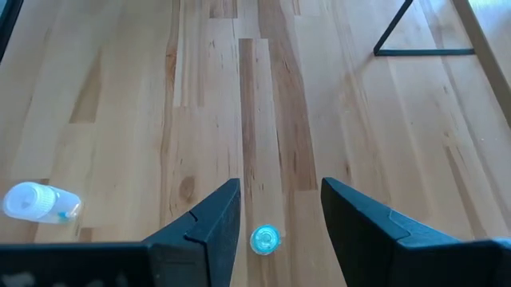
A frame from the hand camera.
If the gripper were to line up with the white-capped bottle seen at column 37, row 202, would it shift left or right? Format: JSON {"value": "left"}
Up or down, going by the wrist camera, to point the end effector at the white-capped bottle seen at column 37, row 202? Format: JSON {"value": "down"}
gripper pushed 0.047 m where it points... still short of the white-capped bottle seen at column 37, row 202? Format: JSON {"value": true}
